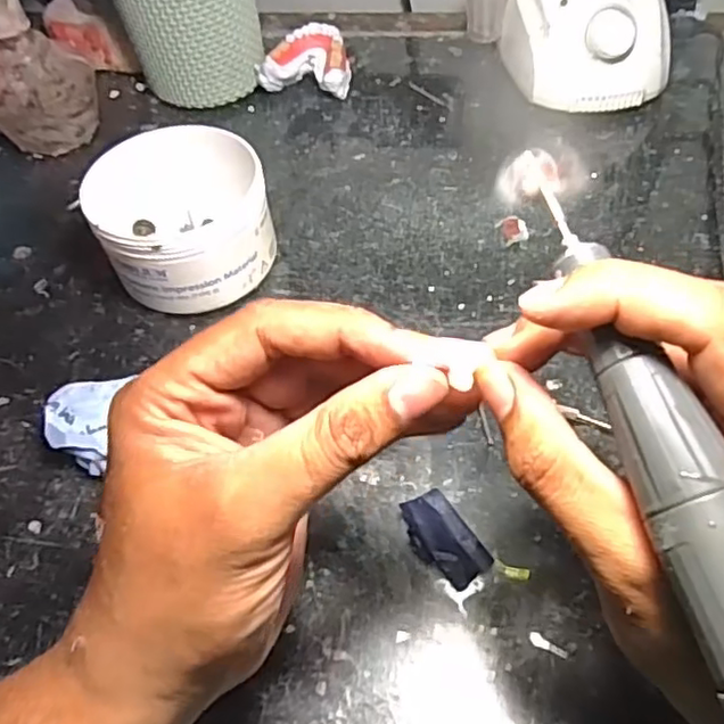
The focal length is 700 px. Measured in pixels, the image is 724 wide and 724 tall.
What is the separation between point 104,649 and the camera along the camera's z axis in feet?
0.67

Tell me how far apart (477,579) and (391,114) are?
33.6 centimetres

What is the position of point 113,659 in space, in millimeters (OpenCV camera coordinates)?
(-67, 81, 202)

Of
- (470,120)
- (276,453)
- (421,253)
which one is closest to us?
(276,453)

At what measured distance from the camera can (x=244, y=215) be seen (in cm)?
37.4

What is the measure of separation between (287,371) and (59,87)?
0.34 m

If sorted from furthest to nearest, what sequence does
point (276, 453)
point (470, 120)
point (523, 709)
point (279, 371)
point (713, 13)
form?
point (713, 13) > point (470, 120) > point (523, 709) > point (279, 371) > point (276, 453)

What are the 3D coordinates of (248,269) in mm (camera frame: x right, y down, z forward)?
(-61, -51, 389)

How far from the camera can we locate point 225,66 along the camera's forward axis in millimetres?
489

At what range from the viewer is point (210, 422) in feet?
0.71

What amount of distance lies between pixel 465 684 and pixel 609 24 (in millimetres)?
403

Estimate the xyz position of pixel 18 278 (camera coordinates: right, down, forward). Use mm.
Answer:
(-198, -49, 424)

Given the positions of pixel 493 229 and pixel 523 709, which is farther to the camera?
pixel 493 229

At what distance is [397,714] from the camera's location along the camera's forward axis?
271 mm

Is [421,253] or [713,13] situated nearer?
[421,253]

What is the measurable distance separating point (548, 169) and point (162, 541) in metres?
0.15

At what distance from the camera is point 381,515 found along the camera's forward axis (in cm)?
31.8

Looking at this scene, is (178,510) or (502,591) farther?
(502,591)

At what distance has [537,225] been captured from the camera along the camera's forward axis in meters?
0.41

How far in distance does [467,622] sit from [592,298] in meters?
0.17

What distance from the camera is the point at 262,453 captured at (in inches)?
7.64

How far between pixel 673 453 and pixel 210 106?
1.462 ft

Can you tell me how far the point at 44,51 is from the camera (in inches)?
18.06
